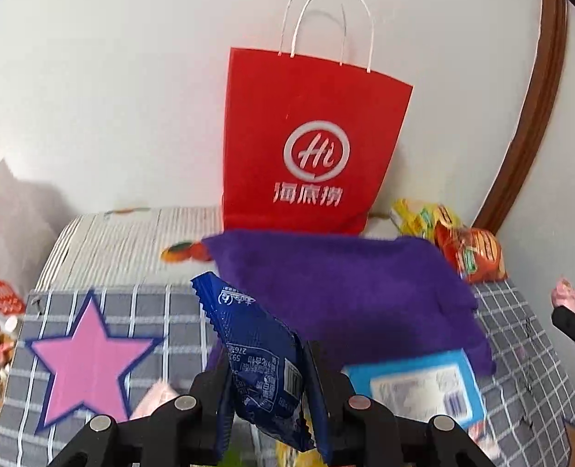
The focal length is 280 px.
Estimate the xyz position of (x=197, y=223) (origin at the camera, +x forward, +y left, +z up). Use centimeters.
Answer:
(44.5, 14.4, 1.9)

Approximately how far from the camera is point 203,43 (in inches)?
12.78

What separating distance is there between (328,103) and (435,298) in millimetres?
314

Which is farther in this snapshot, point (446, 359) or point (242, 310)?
point (446, 359)

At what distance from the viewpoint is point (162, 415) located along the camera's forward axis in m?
0.060

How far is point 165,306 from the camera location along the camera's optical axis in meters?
0.304

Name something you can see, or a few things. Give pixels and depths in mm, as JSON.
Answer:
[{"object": "purple pouch", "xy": [349, 279], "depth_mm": 386}, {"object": "light blue box", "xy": [423, 385], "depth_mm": 218}, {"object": "blue packet", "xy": [257, 348], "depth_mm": 87}, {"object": "pink star", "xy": [91, 353], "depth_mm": 236}]

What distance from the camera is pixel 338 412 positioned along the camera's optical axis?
0.066m

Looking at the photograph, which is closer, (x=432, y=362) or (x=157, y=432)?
(x=157, y=432)

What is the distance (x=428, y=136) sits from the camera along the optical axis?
500 mm

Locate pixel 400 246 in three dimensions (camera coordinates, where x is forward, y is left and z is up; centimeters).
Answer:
(43.4, -18.2, -1.7)

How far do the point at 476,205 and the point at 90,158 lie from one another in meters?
0.886

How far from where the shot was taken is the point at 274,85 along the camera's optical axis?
283 millimetres

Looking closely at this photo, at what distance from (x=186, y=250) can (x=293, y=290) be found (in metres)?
0.164

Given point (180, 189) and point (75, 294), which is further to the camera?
point (180, 189)

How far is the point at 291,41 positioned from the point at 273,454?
20.04 inches

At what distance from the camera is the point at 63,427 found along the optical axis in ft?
0.529

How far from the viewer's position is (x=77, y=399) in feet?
0.626
